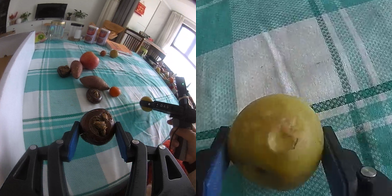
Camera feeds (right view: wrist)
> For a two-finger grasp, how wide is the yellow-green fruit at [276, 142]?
47 mm
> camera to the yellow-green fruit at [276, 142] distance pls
89 mm
